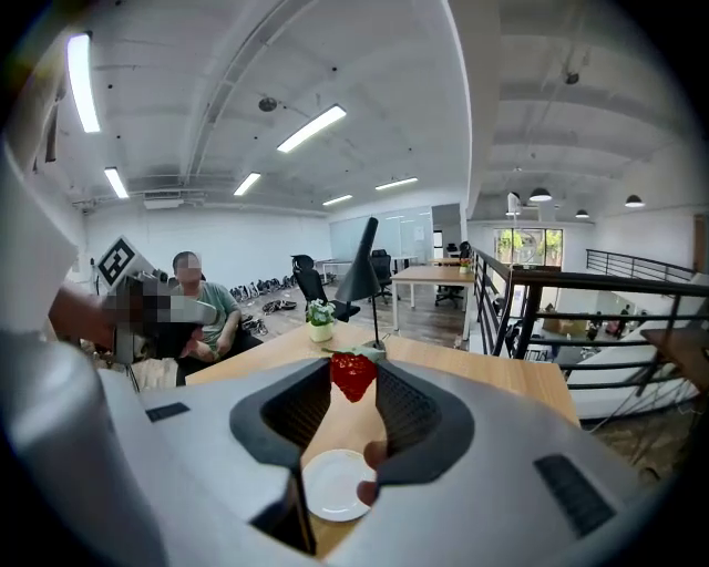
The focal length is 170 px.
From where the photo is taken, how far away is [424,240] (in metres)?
5.100

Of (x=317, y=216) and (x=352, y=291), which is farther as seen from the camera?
(x=317, y=216)

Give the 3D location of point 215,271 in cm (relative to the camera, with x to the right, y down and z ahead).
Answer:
(-395.7, -23.4, 385.4)

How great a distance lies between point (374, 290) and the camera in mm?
497

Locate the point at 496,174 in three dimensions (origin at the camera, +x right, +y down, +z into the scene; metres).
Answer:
(4.131, -3.119, 3.524)

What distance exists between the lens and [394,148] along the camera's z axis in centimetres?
352.7

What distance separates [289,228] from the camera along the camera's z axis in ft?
19.035

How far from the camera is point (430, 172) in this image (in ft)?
14.307

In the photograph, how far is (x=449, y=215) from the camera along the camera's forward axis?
15.267ft

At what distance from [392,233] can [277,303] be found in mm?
4226

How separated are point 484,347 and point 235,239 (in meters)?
6.023

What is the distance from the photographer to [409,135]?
115.56 inches

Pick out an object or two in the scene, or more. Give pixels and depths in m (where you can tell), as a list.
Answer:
- small white plate [331,486]
- red strawberry [353,378]: 0.109 m
- wooden table [487,374]: 0.422 m

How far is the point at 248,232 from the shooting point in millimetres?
4640

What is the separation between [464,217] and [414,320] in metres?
3.763

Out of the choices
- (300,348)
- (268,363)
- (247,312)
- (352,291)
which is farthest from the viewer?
(247,312)

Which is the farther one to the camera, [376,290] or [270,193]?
[270,193]

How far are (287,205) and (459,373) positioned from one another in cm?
631.0
